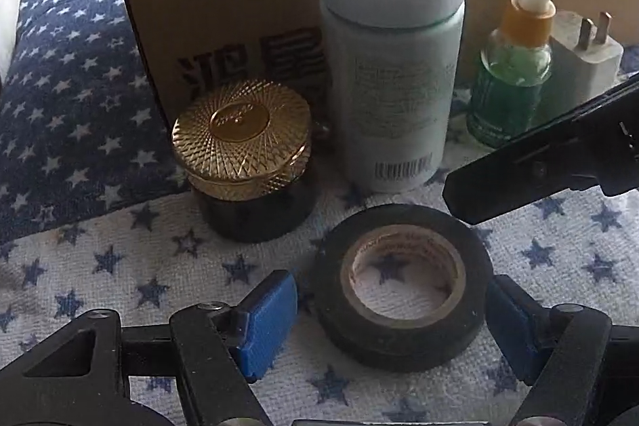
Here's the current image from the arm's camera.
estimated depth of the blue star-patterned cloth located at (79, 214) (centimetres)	21.2
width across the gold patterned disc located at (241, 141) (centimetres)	5.4
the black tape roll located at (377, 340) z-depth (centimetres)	16.1
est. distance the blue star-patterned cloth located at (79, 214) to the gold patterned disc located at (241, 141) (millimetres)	103
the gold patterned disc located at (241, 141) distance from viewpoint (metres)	0.186
